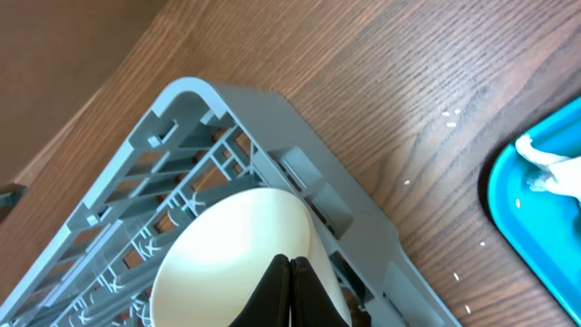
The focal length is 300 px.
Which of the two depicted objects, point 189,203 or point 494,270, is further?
point 189,203

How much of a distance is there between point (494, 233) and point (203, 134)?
0.766 ft

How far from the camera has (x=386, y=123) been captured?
231 mm

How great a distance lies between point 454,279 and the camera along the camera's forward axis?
223 mm

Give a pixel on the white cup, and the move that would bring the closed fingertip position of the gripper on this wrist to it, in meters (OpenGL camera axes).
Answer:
[231,250], offset (-0.032, -0.012, -0.063)

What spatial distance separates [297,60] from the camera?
25.2cm

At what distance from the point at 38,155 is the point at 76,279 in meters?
0.250

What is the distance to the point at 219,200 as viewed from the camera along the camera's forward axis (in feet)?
0.635

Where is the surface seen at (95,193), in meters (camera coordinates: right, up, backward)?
(-0.139, -0.021, -0.208)

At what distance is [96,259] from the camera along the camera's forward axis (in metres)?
0.294

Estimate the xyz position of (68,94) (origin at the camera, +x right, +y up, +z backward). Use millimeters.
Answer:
(-272, 85, -356)

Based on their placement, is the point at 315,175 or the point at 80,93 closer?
the point at 315,175

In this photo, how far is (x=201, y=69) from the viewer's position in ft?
0.944

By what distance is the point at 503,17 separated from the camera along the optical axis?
197 mm

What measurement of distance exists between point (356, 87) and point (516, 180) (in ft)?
0.425

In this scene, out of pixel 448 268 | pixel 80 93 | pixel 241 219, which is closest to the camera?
pixel 241 219

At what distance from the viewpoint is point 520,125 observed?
0.199m

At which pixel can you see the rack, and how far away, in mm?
(358,222), 187 mm

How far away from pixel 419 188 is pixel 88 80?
38.1cm
